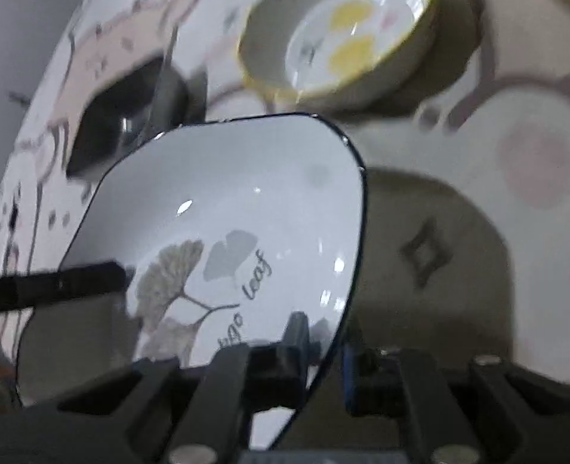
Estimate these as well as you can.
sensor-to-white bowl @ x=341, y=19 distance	13 in
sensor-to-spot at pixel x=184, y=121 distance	16 in
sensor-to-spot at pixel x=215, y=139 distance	8 in
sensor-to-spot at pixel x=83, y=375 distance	8 in
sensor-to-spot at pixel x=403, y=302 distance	9 in
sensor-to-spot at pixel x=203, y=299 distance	8 in
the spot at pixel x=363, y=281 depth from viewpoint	10 in
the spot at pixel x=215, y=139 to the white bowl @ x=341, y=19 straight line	8 in
